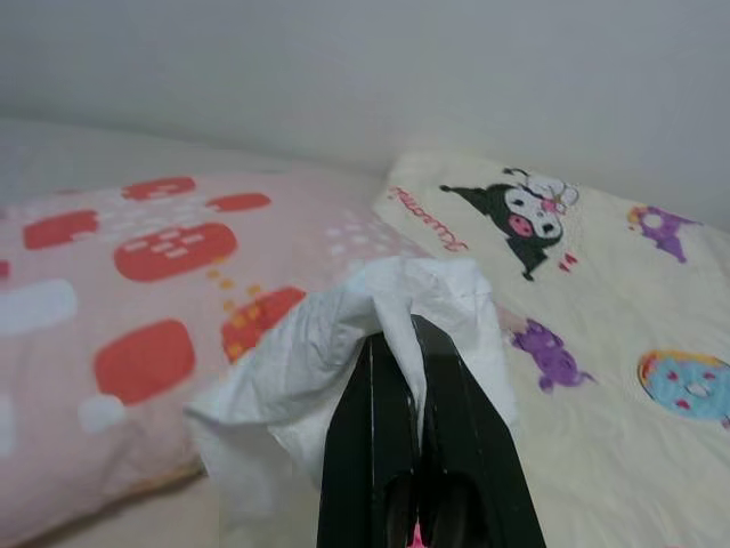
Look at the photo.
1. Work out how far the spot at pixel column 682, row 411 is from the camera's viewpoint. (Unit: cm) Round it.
The estimated depth of the spot at pixel column 682, row 411 from the camera is 52cm.
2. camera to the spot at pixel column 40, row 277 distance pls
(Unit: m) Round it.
The distance between the lens and the spot at pixel column 40, row 277 is 0.34m.
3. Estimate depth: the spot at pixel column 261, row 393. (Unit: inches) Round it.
The spot at pixel column 261, row 393 has a depth from the camera of 5in.
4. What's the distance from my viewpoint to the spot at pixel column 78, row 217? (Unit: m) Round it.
From where the picture was taken, the spot at pixel column 78, row 217 is about 0.40m away.
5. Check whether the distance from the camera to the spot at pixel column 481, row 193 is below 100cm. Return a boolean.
True
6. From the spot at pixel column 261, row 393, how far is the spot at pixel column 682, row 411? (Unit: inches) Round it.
Straight-line distance, the spot at pixel column 261, row 393 to the spot at pixel column 682, row 411: 23in.
